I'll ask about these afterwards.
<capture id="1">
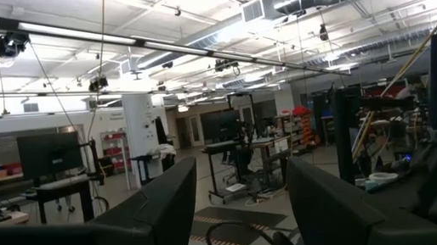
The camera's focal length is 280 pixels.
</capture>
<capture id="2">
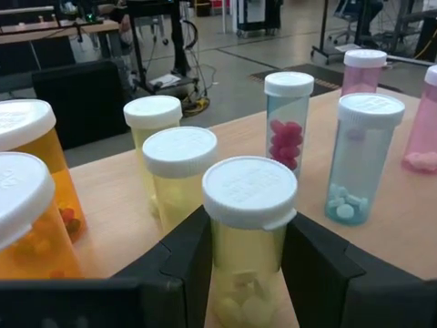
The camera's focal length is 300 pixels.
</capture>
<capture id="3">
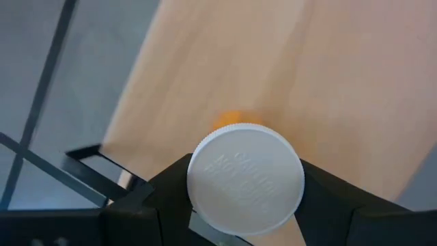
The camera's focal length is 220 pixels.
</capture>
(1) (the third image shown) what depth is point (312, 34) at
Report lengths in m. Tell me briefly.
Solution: Depth: 0.13m.
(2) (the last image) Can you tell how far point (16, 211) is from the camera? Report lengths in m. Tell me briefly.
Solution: Approximately 0.04m.
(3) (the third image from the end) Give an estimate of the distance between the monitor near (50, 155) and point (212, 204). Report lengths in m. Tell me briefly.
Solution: About 2.39m.
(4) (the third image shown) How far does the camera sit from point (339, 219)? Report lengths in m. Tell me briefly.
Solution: It's about 0.06m away.
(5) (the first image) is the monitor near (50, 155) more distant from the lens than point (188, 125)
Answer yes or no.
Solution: no
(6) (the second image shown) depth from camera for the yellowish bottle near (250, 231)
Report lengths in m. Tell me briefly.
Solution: Depth: 0.08m.
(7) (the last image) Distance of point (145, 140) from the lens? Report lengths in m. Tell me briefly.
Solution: 0.16m, roughly.
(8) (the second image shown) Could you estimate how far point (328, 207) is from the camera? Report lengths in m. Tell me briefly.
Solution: Maybe 0.16m.
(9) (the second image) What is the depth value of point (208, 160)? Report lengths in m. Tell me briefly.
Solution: 0.10m.
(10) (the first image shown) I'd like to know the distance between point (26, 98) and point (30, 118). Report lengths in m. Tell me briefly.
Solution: I get 0.36m.
